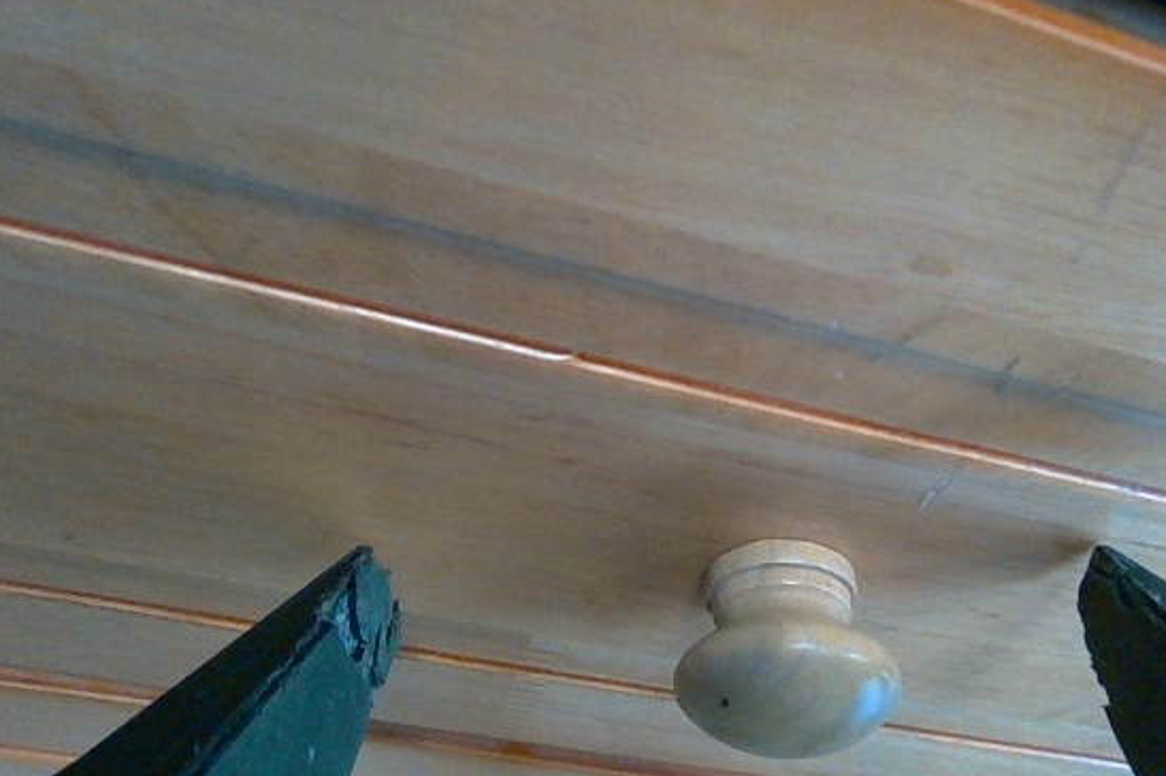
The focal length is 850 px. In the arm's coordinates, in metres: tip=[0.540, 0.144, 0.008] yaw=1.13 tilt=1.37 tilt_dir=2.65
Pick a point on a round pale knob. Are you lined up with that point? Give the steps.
Round pale knob: at (785, 655)
Spot straight below the gripper: (713, 567)
Offset right in the picture ~ 0.005 m
Offset up in the picture ~ -0.014 m
Picture right, in the arm's axes = (cos(yaw), sin(yaw)) = (cos(1.13), sin(1.13)) = (0.427, 0.904)
Picture up, in the arm's axes = (-sin(yaw), cos(yaw)) = (-0.904, 0.427)
Move = offset right * picture right + offset up * picture up = 0.005 * (0.427, 0.904) + (-0.014) * (-0.904, 0.427) = (0.015, -0.001) m
New position = tip + move = (0.540, 0.144) + (0.015, -0.001) = (0.555, 0.143) m
Length of the move = sqrt(0.015**2 + (-0.001)**2) = 0.015 m
Lined up (within 0.02 m)? 0.015 < 0.02, so yes
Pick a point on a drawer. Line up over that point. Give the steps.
Drawer: at (606, 175)
Spot straight below the gripper: (713, 567)
Offset right in the picture ~ -0.024 m
Offset up in the picture ~ -0.003 m
Picture right, in the arm's axes = (cos(yaw), sin(yaw)) = (cos(1.13), sin(1.13)) = (0.427, 0.904)
Picture up, in the arm's axes = (-sin(yaw), cos(yaw)) = (-0.904, 0.427)
Move = offset right * picture right + offset up * picture up = -0.024 * (0.427, 0.904) + (-0.003) * (-0.904, 0.427) = (-0.008, -0.023) m
New position = tip + move = (0.540, 0.144) + (-0.008, -0.023) = (0.532, 0.121) m
Length of the move = sqrt((-0.008)**2 + (-0.023)**2) = 0.024 m
Lined up before the move (within 0.02 m)? 0.024 >= 0.02, so no
